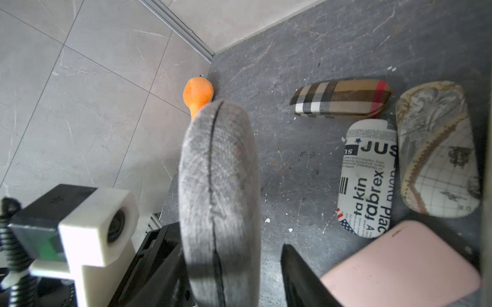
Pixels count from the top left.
Query: I need the width of the plaid case. [m] Tell me briefly.
Result: It's about 0.060 m across.
